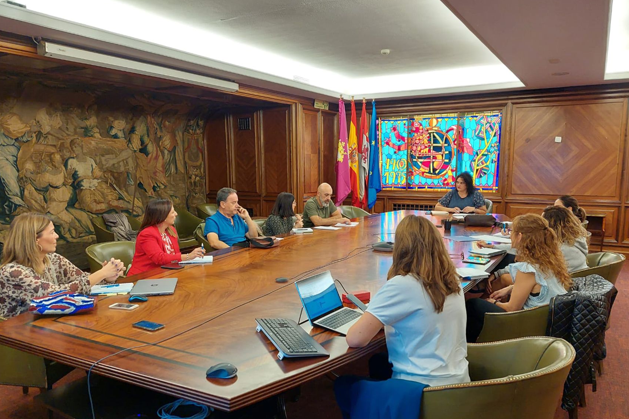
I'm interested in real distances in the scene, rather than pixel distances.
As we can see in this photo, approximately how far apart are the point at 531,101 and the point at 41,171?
701 cm

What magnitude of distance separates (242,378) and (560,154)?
6.89m

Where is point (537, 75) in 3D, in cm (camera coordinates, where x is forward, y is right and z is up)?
(569, 288, 173)

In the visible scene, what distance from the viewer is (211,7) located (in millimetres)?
4087

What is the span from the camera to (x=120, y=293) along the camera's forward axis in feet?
7.81

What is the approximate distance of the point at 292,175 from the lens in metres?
7.34

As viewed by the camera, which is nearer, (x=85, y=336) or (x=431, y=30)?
(x=85, y=336)

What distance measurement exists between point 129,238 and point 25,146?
159 cm

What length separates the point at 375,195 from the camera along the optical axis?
26.6 ft

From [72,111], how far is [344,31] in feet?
11.8

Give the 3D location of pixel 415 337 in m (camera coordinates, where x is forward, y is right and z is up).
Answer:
(1.68, 0.39, -0.49)

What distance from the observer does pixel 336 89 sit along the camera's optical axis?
25.6 feet

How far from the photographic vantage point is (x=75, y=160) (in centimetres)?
569

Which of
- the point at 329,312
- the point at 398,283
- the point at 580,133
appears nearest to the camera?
the point at 398,283

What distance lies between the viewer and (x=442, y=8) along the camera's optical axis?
4.10 m

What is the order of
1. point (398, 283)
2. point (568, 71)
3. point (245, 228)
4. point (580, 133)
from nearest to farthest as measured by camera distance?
point (398, 283), point (245, 228), point (568, 71), point (580, 133)

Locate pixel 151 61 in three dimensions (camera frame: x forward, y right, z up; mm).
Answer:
(4732, -1763, 1601)

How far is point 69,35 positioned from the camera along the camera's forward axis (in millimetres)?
3737

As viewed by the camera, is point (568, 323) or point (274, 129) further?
point (274, 129)

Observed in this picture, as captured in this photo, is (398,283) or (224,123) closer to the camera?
(398,283)

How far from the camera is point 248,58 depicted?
5743 millimetres

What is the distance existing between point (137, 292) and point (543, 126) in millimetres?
6646

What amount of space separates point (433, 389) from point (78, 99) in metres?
5.75
